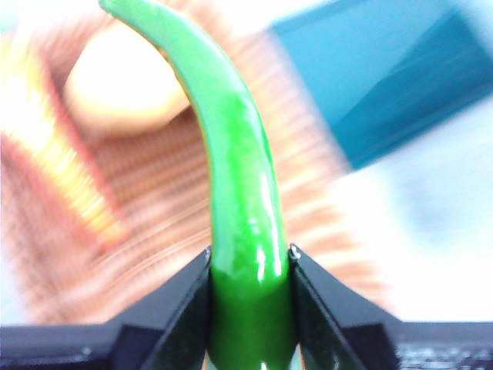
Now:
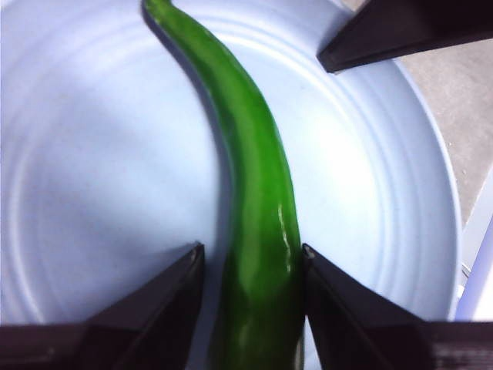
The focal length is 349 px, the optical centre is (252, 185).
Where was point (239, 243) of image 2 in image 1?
moved
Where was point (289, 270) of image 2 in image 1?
moved
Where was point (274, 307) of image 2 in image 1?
moved
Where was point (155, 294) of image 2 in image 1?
on the gripper
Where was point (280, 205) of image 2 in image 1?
moved
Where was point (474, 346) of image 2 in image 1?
on the gripper
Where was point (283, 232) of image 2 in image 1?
moved
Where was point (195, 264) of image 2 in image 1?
on the gripper
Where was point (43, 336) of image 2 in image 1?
on the gripper
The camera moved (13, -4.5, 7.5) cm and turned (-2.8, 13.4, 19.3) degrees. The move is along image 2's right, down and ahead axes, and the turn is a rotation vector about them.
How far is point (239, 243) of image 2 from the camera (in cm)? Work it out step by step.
Same point in image 1: it moved, so can't triangulate
Estimated depth ≈ 12.4 cm
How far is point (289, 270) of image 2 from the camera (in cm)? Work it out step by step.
Same point in image 1: it moved, so can't triangulate
Estimated depth ≈ 12.0 cm
